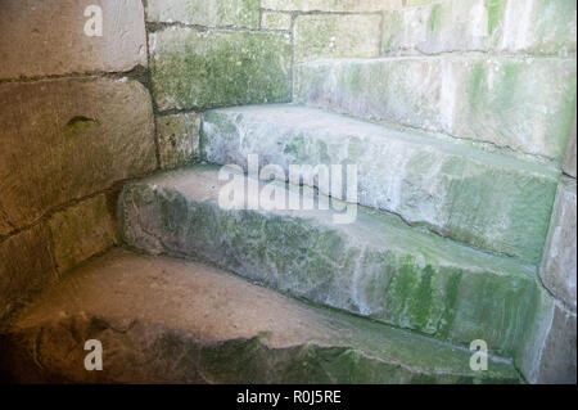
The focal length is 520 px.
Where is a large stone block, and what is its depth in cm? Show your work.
Position in the image: (334, 258)
Edges: (122, 201), (527, 309)
Span in pixels = √((527 − 122)² + (309 − 201)²) = 419 px
Real span ≈ 85.0 cm
Depth = focal length × real span ÷ span in pixels = 520 × 85.0 ÷ 419 = 105.5 cm
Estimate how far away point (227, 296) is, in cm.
110.0
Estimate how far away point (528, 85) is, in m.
0.976
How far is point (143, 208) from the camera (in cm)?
126.1
